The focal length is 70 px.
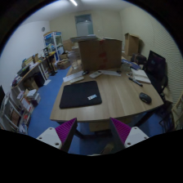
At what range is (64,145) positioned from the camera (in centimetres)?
6.4

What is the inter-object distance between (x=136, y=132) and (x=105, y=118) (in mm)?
259

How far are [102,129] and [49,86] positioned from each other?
6.409 feet

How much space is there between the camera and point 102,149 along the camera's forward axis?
0.660 m

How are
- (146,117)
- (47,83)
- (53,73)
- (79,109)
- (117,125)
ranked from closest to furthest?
(117,125) → (79,109) → (146,117) → (47,83) → (53,73)

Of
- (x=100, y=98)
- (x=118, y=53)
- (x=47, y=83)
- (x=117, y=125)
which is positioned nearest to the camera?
(x=117, y=125)

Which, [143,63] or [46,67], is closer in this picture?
[143,63]

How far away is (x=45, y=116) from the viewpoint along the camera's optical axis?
111.2 cm

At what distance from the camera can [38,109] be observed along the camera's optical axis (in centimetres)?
124.7

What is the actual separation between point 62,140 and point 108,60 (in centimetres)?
70.0

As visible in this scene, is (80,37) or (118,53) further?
(118,53)

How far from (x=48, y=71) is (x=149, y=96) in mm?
3175

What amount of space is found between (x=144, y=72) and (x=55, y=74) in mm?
2683

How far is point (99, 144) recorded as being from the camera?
0.733 meters

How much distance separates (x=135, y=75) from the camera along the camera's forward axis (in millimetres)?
543

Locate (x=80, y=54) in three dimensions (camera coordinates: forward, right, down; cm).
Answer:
(56.5, -9.8, -32.5)

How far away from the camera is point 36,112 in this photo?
117.6 cm

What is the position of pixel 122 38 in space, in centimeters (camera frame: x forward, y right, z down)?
(271.2, 165.7, -277.8)

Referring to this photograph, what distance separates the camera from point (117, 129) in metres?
0.098

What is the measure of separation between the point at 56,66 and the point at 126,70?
288.2 centimetres

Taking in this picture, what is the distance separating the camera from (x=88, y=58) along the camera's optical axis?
1.962ft

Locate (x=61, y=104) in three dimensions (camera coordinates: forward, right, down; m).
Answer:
(0.398, -0.180, 0.082)

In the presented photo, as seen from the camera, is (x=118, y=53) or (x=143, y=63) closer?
(x=118, y=53)
